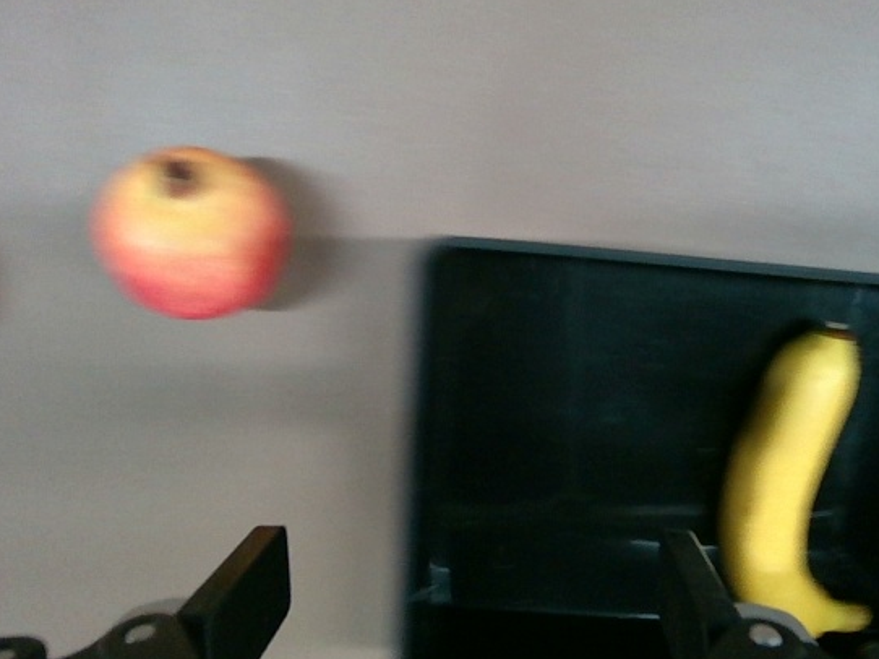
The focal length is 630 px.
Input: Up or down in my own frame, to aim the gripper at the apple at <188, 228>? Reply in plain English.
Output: In the end effector's frame, pointing straight at the apple at <188, 228> requires the gripper to move up.
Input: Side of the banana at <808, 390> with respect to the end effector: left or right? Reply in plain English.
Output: The banana at <808, 390> is positioned to the gripper's right.
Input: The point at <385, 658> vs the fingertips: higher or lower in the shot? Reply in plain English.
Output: The point at <385, 658> is lower in the shot.
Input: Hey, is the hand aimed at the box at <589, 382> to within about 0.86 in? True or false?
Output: false
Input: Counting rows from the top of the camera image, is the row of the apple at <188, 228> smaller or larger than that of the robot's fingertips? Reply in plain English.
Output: The row number is smaller for the apple at <188, 228>.
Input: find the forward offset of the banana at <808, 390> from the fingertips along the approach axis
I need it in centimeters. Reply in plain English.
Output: In the pointing direction, the distance still to close between the jaws and the banana at <808, 390> is 15.5 cm.
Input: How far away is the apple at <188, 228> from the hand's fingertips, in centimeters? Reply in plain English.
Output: From the fingertips, the distance to the apple at <188, 228> comes to 18.6 cm.
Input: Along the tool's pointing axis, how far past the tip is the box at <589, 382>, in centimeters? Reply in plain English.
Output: The box at <589, 382> lies ahead of the gripper tips, along the gripper axis, by 18.8 cm.
